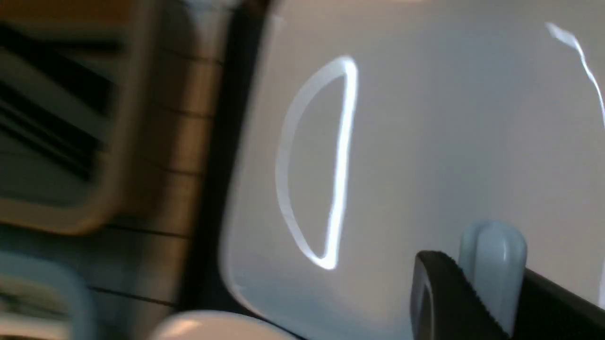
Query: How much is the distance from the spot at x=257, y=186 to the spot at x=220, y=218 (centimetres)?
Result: They're about 3.7 centimetres apart.
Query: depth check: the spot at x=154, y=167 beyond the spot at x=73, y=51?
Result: no
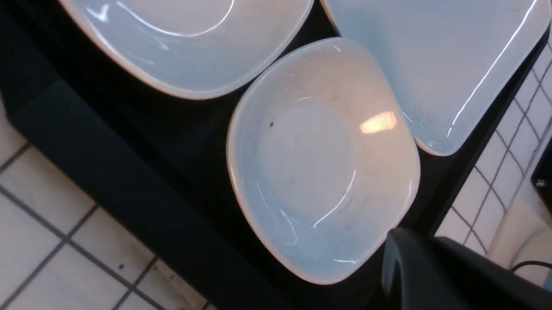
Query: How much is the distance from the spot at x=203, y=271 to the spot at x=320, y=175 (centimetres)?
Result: They're about 9.9 centimetres apart.
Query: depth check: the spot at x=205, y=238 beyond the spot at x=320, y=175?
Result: no
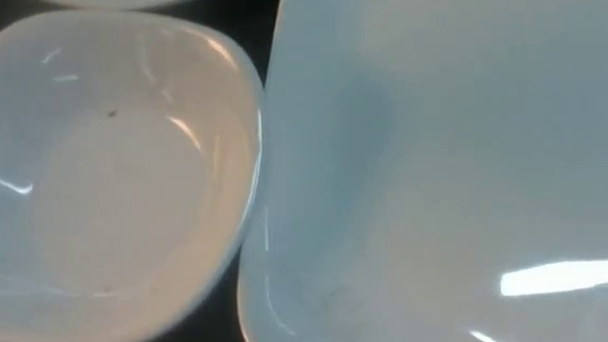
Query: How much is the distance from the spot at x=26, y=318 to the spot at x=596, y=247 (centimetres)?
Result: They're about 19.9 centimetres apart.
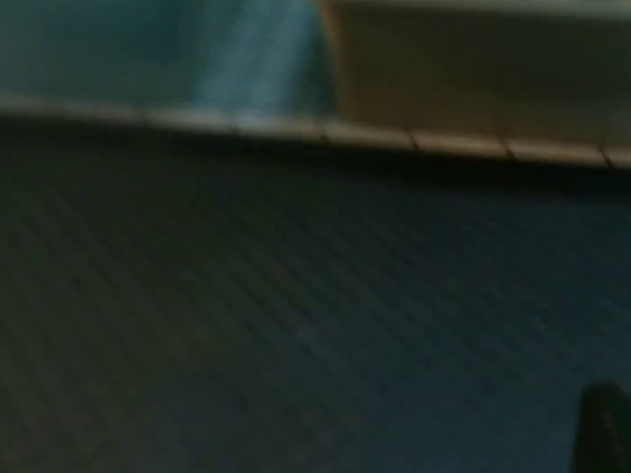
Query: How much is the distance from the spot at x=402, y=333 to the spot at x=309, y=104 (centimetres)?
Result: They're about 18.0 centimetres apart.
